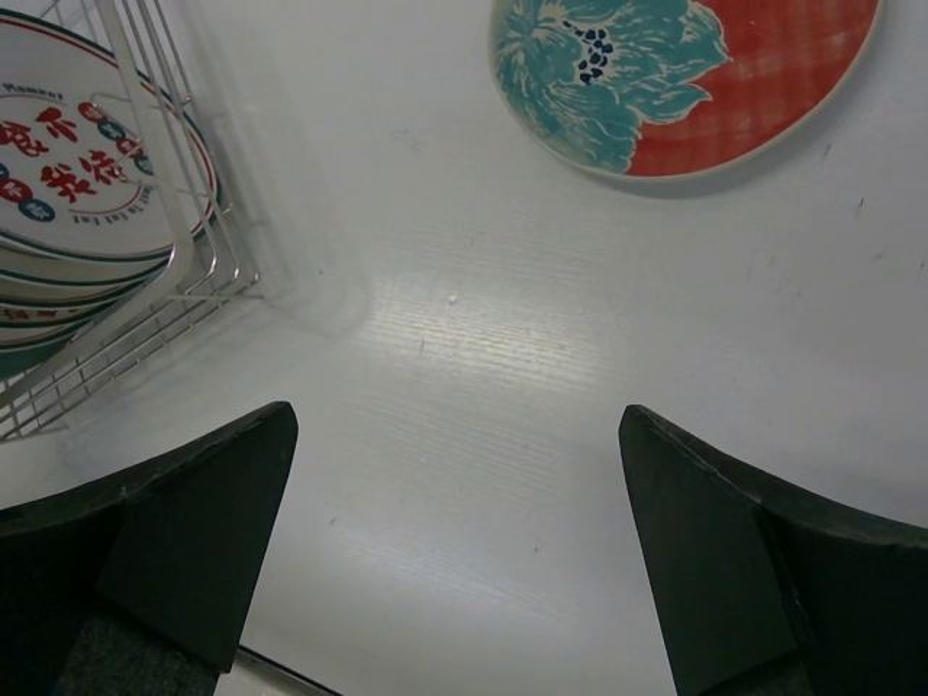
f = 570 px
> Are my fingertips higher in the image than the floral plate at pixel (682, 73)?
no
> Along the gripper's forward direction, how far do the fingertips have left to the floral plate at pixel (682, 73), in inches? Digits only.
9.7
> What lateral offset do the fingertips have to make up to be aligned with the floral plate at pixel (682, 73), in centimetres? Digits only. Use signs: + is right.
+12.2
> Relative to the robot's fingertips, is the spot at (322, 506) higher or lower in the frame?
lower
